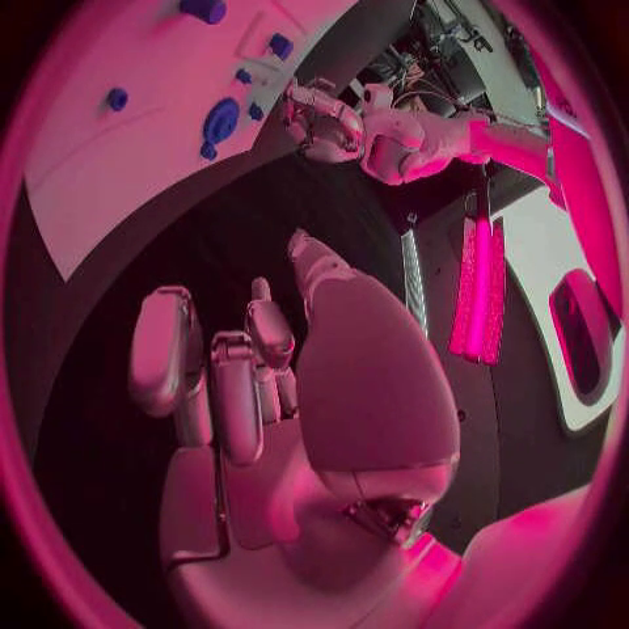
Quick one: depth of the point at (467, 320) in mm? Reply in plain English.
Depth: 357 mm.
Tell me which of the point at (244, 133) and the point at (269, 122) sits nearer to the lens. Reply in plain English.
Looks like the point at (244, 133).
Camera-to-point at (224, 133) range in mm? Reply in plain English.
Close to 186 mm.
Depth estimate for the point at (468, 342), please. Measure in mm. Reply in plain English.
Around 352 mm.
